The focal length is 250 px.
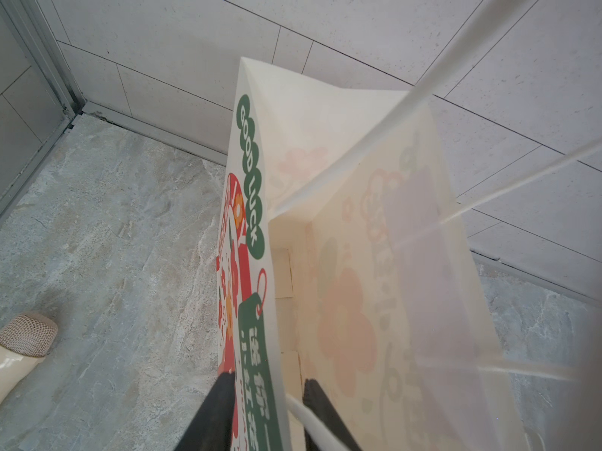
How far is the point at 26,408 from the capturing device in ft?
0.704

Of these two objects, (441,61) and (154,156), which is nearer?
(441,61)

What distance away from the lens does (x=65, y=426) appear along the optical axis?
8.71 inches

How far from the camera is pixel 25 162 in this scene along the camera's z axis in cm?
33.6

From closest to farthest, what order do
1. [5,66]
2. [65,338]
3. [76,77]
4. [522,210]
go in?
[65,338] < [5,66] < [76,77] < [522,210]

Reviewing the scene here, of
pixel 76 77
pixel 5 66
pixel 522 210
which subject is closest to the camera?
pixel 5 66

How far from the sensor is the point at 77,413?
22.9 cm

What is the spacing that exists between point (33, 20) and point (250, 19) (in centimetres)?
27.8

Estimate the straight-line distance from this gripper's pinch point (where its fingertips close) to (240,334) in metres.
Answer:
0.024

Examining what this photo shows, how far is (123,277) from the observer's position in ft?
0.960

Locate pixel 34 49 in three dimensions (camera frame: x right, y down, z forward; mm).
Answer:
(-348, -217, 298)

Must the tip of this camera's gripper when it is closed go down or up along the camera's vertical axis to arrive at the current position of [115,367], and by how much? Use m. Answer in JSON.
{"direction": "down", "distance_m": 0.097}

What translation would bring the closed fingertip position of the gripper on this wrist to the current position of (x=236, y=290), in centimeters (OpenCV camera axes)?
(-1.8, -2.6, 2.8)

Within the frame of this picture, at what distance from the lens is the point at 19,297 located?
0.246 m

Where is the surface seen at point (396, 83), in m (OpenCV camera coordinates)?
(0.103, -0.147, 0.308)

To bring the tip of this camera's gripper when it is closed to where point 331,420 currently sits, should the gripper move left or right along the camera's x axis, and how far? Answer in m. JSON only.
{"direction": "right", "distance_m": 0.021}

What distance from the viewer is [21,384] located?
220mm

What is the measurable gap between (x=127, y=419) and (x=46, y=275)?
18.8 centimetres

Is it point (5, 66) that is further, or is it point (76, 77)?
point (76, 77)

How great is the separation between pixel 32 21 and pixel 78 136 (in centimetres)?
12.7

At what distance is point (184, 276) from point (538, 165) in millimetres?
479

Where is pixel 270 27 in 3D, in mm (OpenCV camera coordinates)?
(-35, -195, 276)

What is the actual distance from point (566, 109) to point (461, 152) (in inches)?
3.56

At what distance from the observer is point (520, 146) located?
35.0 centimetres

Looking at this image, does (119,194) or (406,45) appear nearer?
(406,45)

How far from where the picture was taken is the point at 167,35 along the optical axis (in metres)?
0.293

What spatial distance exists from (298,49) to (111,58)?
0.846 ft
